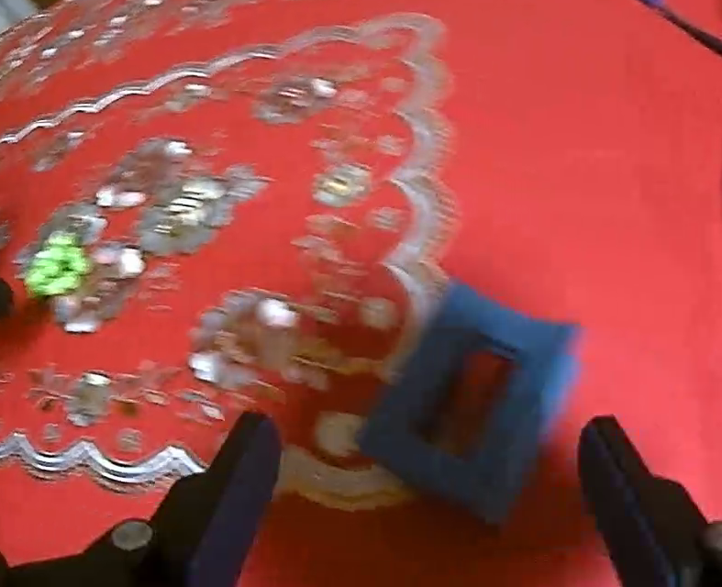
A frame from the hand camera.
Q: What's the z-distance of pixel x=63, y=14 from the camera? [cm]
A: 54.8cm
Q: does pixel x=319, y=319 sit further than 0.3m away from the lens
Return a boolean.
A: false
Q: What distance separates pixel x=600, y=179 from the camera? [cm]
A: 21.5cm
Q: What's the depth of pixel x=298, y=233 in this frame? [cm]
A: 24.8cm
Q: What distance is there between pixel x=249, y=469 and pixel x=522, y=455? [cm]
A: 7.9cm
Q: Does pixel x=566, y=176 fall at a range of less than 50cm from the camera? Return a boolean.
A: true
